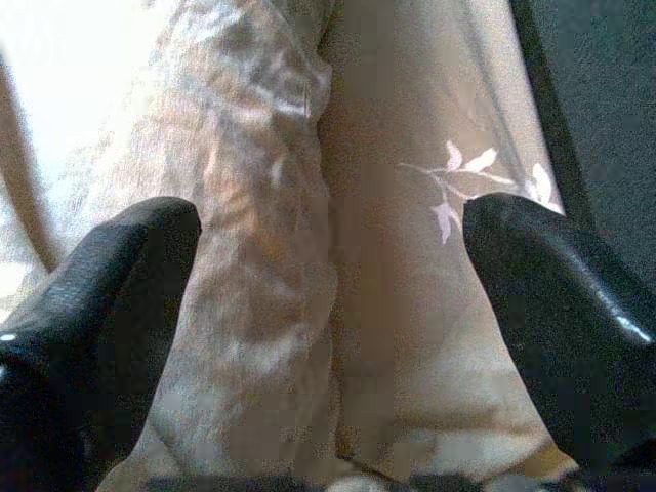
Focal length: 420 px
Q: How far is the surface at [365, 351] from me, looking through this camera? No need to be exact.
A: It's roughly 24 cm from the lens.
Q: How far is the surface at [322, 95] from me, looking through this camera? No need to be exact.
A: It's roughly 26 cm from the lens.
Q: How far is the surface at [395, 313] from me, looking through this camera? No need to be exact.
A: It's roughly 25 cm from the lens.
